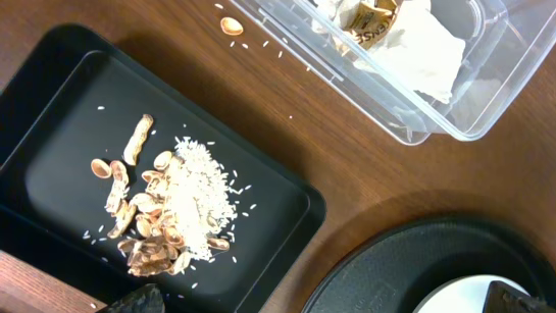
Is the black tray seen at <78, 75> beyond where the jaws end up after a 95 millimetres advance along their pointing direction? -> yes
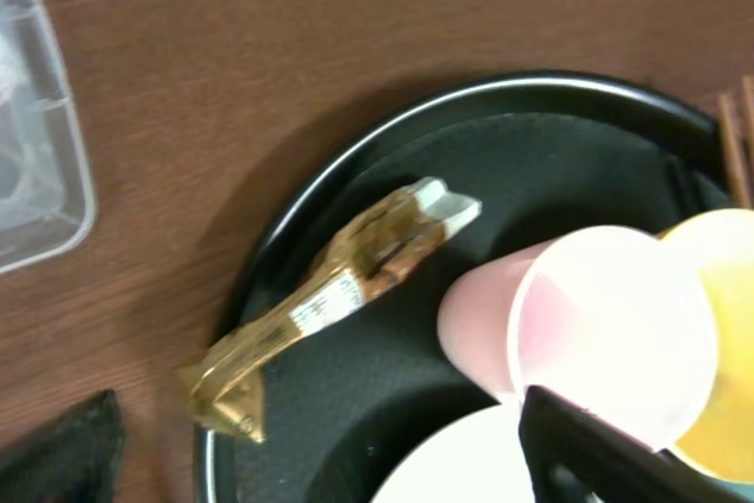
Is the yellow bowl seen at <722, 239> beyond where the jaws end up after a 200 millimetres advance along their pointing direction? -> no
